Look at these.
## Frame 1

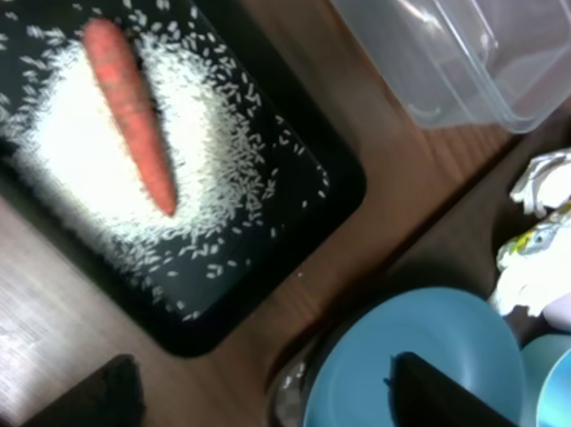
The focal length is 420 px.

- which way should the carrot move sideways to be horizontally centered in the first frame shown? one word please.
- Right.
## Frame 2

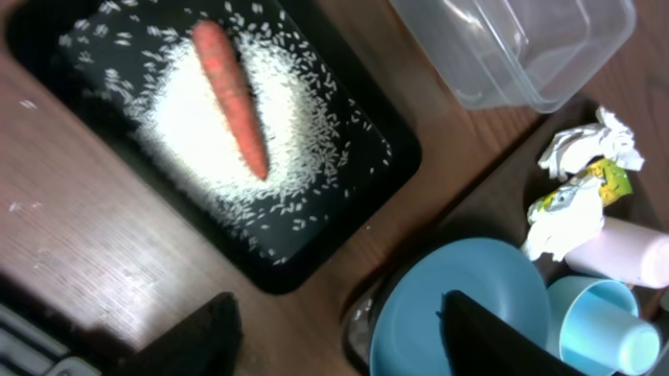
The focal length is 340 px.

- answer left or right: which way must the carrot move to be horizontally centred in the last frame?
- Right.
